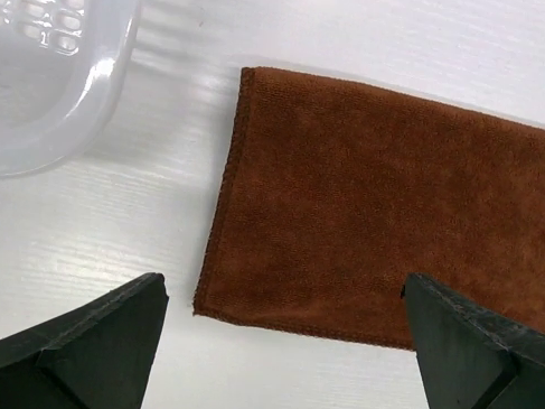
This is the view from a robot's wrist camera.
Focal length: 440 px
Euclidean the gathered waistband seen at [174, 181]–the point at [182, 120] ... gathered waistband not found
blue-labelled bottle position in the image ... blue-labelled bottle not found
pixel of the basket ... [31, 61]
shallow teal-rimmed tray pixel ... not in view
